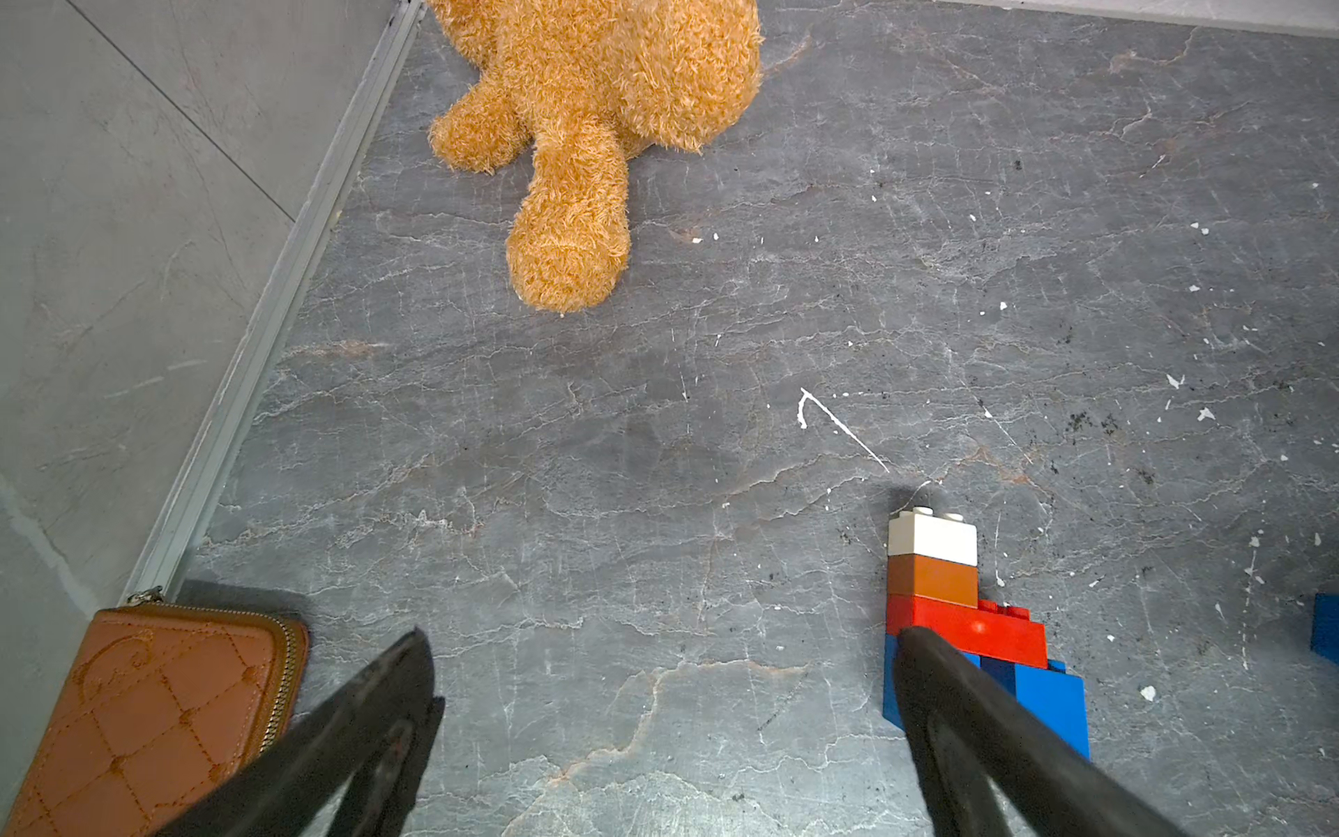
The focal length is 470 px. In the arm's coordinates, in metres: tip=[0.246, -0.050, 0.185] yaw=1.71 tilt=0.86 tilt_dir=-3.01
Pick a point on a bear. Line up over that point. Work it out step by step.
Bear: pixel (602, 108)
Going straight down, the gripper lands at: (667, 629)
Error right in the image ≈ -0.039 m
Error up in the image ≈ 0.278 m
Image right, in the arm's axes = (cos(yaw), sin(yaw)) = (cos(1.71), sin(1.71)) = (-0.139, 0.990)
Image up, in the arm's axes = (-sin(yaw), cos(yaw)) = (-0.990, -0.139)
Move = error right × image right + error up × image up = -0.039 × (-0.139, 0.990) + 0.278 × (-0.990, -0.139) = (-0.270, -0.077) m
New position = tip + move = (0.246, -0.050) + (-0.270, -0.077) = (-0.024, -0.127) m
Length of the move = √((-0.270)² + (-0.077)²) = 0.281 m
Lined up already (within 0.02 m)? 0.281 ≥ 0.02, so no
